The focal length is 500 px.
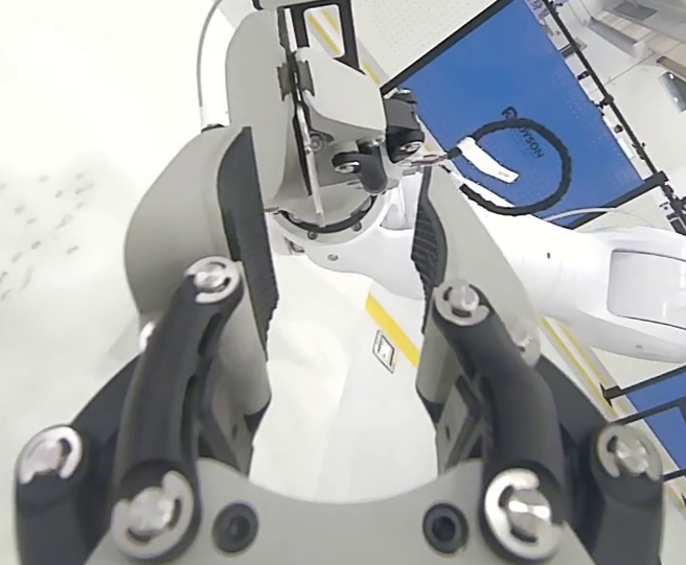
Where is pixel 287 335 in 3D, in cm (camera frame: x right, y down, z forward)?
(-5.1, 4.7, 47.3)

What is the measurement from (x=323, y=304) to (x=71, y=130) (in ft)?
0.967

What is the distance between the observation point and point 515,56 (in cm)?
267.5

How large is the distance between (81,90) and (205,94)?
0.519 ft

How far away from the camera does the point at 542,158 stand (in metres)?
3.004

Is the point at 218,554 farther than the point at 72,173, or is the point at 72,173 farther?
the point at 72,173

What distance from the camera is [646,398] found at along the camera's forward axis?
3.893m

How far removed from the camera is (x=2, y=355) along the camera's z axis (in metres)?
0.271

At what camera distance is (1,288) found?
0.279 meters

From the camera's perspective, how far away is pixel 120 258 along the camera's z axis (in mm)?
350

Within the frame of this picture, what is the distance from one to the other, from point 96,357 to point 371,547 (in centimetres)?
29.3

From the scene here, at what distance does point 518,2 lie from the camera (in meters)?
2.486

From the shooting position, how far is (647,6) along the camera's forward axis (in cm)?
629.6

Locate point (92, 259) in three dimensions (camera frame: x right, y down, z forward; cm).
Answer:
(-16.5, -1.5, 33.2)

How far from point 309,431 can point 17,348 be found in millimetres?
247

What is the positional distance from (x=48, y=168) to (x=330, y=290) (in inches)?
12.34

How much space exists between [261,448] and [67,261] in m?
0.196

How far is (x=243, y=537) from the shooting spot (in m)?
0.065

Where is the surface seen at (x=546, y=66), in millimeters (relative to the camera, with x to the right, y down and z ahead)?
(1170, -1221, 2659)
